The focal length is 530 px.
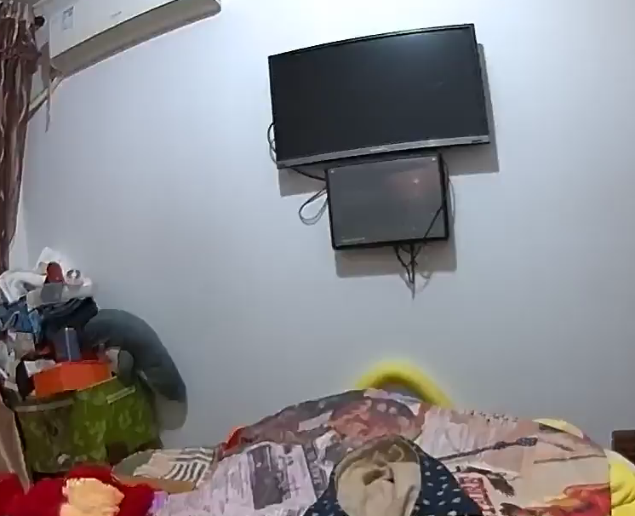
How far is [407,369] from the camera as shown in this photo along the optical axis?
5.838 ft

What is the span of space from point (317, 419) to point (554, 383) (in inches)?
39.38

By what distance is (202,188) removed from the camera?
200.9cm

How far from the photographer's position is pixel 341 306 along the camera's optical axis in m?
1.856

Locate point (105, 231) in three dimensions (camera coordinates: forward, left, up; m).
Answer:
(2.154, 0.916, 0.155)

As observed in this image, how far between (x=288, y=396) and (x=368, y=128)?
3.340 ft

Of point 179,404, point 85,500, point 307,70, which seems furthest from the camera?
point 179,404

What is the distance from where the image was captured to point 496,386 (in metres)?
1.695

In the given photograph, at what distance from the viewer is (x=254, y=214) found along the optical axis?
1948 millimetres

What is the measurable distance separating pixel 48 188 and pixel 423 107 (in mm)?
1705

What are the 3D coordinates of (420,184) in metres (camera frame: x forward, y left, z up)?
(1.693, -0.331, 0.249)

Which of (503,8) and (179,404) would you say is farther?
(179,404)

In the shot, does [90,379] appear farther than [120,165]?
No

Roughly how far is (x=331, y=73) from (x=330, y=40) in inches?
6.83

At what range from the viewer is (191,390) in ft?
6.701

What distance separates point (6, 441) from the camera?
171.0 centimetres

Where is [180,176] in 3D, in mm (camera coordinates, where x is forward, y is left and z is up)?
(2040, 545, 342)

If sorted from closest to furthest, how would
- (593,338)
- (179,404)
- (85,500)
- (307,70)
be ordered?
1. (85,500)
2. (593,338)
3. (307,70)
4. (179,404)

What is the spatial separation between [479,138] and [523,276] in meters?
0.486

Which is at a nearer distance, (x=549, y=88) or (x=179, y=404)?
(x=549, y=88)

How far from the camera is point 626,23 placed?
1542mm

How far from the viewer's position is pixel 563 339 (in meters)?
1.623

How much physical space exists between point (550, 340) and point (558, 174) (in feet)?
1.875
